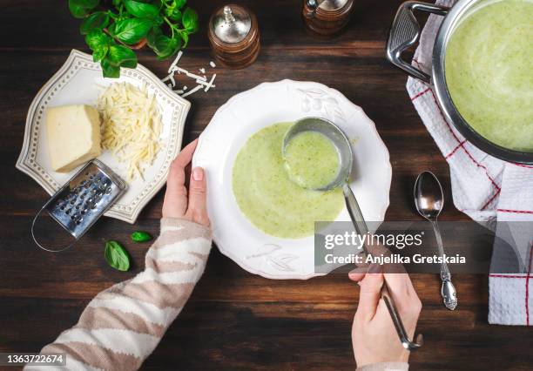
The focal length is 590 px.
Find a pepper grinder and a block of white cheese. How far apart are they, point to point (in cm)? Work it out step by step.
Pepper grinder: at (234, 36), depth ≈ 68.4 cm
Block of white cheese: at (72, 136), depth ≈ 72.6 cm
Difference in the image plane ≈ 22.9 cm
Depth difference = 72.6 - 68.4 = 4.2 cm
Distance = √(difference in the image plane² + depth difference²) = √(22.9² + 4.2²) = 23.3 cm
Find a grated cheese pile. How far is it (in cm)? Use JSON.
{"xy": [130, 126], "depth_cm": 73.7}
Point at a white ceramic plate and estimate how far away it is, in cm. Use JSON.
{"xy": [261, 117], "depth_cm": 73.3}
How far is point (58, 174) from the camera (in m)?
0.75
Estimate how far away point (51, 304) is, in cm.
75.8
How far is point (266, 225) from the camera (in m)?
0.73
